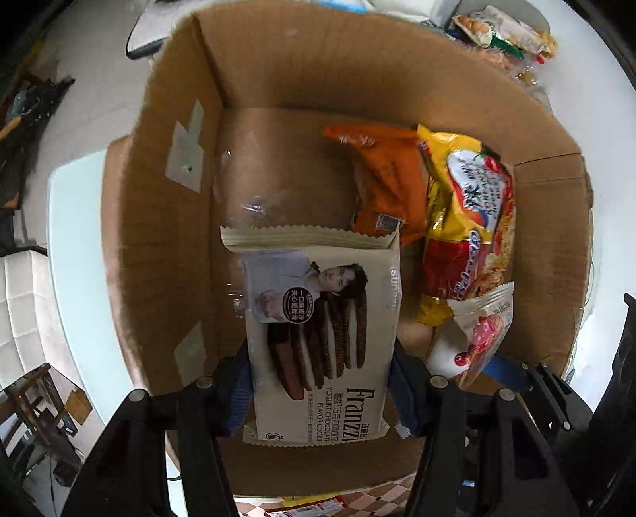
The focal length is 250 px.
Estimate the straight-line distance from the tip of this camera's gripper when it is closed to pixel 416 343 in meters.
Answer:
0.125

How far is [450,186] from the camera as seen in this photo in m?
0.157

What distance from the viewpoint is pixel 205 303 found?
0.154 m

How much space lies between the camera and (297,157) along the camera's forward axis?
6.50 inches

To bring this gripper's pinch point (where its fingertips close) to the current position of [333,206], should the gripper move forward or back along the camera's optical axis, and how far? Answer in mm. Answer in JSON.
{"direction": "forward", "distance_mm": 45}

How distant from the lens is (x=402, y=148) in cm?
14.1

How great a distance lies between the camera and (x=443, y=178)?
6.28 inches

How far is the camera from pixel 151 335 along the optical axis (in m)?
0.085

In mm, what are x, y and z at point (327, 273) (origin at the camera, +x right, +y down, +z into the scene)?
(2, 1, 72)

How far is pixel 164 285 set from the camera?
99mm

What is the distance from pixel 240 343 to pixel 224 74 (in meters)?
0.192

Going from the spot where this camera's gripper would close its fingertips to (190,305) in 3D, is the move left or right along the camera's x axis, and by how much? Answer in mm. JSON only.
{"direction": "left", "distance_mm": 76}

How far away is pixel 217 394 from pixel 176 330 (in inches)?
2.26

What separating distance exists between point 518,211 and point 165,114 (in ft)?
1.085

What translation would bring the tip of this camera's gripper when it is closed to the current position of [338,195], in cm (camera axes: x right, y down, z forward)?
(1.4, -9.0, 4.5)

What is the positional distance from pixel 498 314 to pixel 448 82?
0.161 m

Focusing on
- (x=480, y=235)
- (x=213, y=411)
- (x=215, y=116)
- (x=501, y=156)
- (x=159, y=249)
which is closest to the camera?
(x=213, y=411)

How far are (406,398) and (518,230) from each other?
264 millimetres

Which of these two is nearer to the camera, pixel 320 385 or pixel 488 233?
pixel 320 385

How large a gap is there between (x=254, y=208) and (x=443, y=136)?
164 mm

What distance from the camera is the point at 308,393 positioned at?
0.079 meters

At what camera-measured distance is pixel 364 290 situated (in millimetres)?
73

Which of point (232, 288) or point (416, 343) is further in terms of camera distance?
point (416, 343)

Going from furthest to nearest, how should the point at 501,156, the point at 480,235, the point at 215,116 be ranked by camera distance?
the point at 501,156 → the point at 480,235 → the point at 215,116

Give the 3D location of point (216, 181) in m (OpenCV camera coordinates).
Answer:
(-0.074, -0.063, 0.156)

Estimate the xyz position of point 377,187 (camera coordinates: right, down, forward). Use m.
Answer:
(0.035, -0.050, 0.142)

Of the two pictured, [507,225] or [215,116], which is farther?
[507,225]
